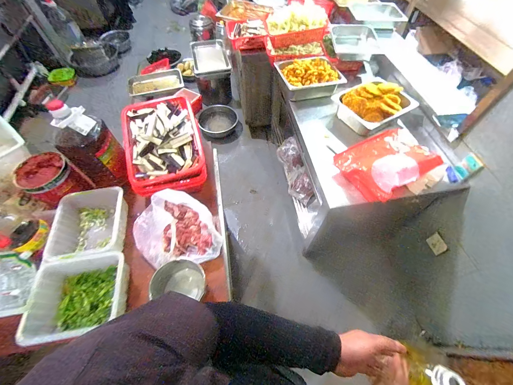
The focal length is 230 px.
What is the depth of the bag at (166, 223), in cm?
73.1
